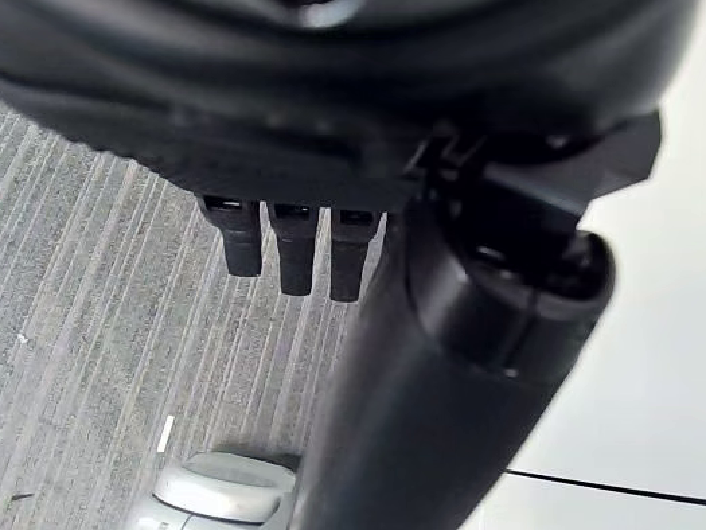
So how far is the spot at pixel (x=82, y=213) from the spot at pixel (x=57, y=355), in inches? About 8.9 inches apart.
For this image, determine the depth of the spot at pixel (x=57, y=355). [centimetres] I'd estimate 61.5 centimetres.
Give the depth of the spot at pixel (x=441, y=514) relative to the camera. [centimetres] Somewhere near 6.7 centimetres.
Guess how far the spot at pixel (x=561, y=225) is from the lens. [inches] 2.1 inches or so.
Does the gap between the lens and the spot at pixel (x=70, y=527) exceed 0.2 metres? Yes
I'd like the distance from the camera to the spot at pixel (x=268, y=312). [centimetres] 64.1 centimetres.
